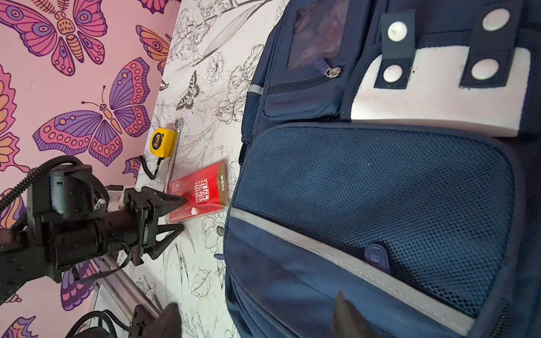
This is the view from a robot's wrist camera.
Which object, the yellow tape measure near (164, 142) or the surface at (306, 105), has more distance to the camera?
yellow tape measure near (164, 142)
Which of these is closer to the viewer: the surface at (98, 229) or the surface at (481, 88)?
surface at (481, 88)
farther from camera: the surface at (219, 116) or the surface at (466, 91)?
surface at (219, 116)
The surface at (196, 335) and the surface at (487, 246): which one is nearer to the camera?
surface at (487, 246)
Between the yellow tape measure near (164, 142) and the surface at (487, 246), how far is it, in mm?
537
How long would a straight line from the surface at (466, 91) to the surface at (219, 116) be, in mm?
388
